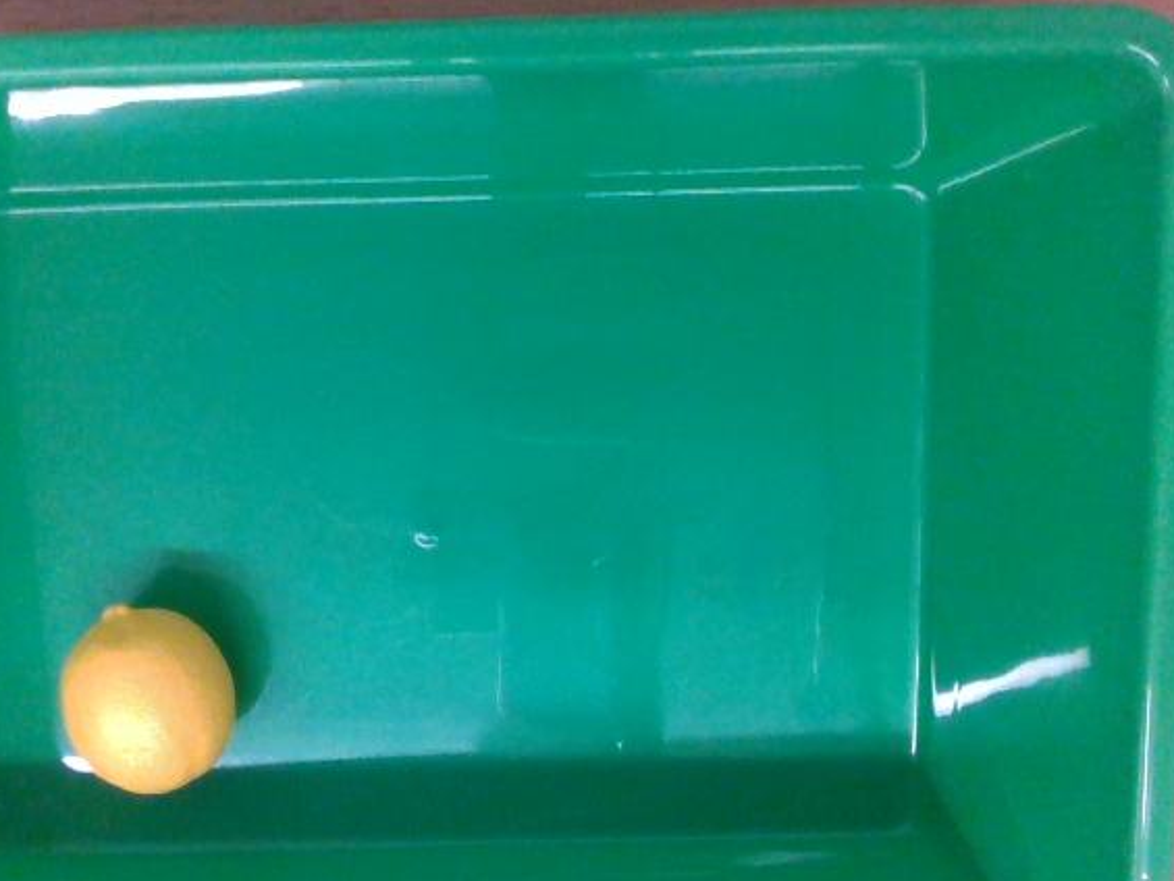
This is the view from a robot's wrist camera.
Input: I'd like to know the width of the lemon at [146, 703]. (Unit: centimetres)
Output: The lemon at [146, 703]: about 5.7 centimetres.
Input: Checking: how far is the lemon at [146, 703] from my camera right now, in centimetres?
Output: 40.3 centimetres from the camera.
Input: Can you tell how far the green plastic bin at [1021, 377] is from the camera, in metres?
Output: The green plastic bin at [1021, 377] sits about 0.369 metres away.
